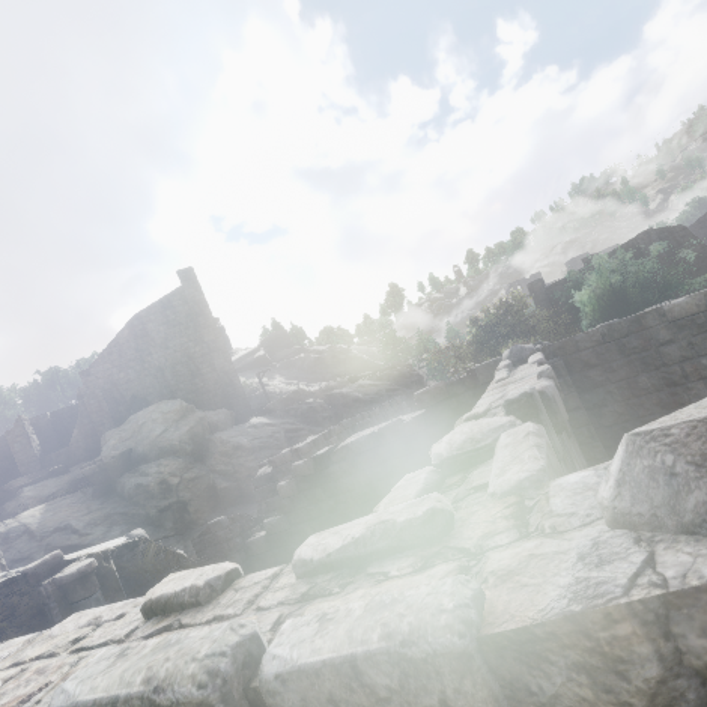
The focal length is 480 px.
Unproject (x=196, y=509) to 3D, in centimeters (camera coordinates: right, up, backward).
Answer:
(-913, -925, -2803)

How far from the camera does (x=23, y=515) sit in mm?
28184

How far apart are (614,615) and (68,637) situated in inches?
94.1

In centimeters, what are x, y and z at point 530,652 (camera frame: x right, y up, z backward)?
(33, -57, -84)

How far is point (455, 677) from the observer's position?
0.86m

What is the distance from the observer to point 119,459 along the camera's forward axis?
29.5 metres

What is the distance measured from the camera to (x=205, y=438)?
31.2m

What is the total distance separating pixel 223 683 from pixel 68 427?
151 feet

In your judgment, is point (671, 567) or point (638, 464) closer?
point (671, 567)

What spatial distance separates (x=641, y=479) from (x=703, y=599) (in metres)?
0.30

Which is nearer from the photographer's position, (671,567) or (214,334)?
(671,567)

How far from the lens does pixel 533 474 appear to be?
151 cm

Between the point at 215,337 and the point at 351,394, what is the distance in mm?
11615

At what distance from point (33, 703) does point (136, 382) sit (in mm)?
39128

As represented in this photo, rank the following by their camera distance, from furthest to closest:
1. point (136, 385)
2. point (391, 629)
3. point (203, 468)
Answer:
point (136, 385)
point (203, 468)
point (391, 629)

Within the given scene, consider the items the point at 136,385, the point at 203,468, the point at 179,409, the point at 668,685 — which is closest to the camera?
the point at 668,685

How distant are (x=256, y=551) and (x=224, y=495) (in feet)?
56.1

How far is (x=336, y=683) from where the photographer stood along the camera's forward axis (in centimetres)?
96

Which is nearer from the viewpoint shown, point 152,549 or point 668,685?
point 668,685

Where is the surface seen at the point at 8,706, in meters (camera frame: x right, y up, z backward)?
(-1.18, -1.22, -1.63)

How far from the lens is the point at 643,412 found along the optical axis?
9.20 m

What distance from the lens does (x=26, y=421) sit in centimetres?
3576

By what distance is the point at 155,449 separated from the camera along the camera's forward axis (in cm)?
3084
